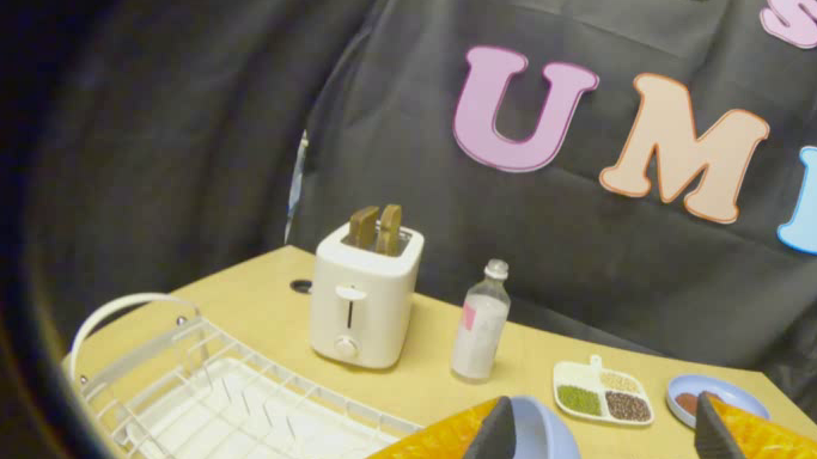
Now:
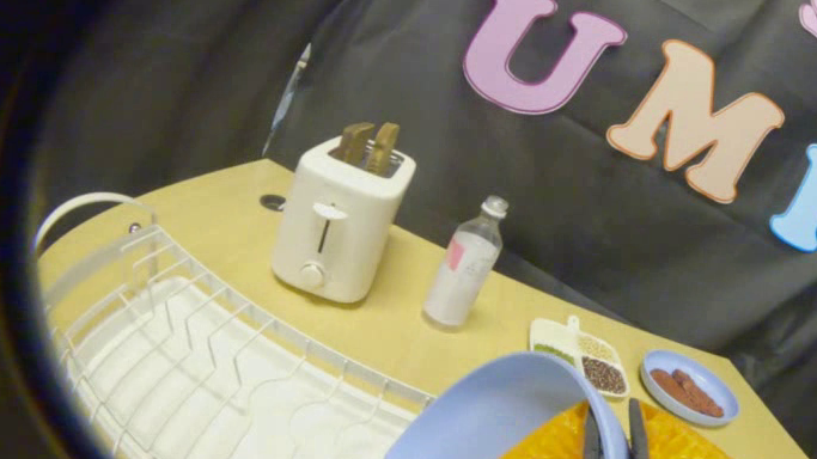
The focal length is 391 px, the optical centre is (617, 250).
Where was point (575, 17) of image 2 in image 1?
[547, 69]
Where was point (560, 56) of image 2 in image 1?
[541, 111]
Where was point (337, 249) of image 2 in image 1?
[364, 324]
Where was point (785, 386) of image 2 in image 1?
out of view
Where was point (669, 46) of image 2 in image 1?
[640, 80]
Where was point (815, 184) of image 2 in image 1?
[815, 186]
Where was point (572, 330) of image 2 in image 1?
[595, 368]
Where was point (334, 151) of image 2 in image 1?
[345, 238]
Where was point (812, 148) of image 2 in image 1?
[805, 152]
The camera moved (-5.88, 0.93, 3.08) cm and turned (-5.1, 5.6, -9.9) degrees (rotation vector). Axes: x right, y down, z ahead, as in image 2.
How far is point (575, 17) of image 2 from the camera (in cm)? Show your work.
In image 1: (547, 69)
Lens distortion: too large to triangulate
Estimated depth ≈ 69.4 cm
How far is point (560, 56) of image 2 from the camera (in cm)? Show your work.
In image 1: (541, 111)
Lens distortion: too large to triangulate
Estimated depth ≈ 72.2 cm
